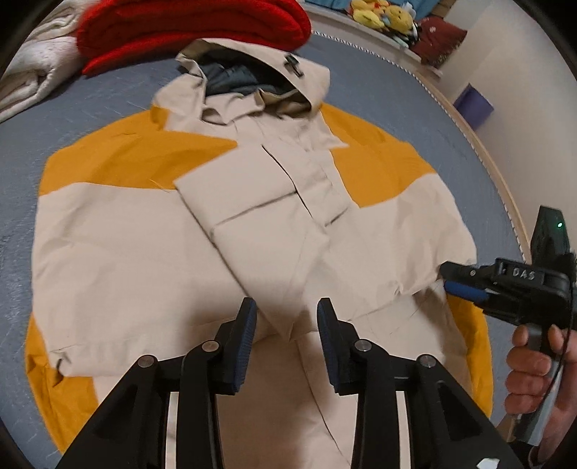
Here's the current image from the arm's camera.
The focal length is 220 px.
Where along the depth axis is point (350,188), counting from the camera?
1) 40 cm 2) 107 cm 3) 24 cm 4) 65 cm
3)
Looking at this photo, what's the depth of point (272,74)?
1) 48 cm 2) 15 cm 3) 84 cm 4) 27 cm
4)
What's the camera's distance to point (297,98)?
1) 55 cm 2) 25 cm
2)
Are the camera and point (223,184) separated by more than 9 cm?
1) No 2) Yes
2)
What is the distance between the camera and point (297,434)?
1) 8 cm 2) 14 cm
2)
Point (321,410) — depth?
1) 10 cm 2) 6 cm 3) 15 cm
3)
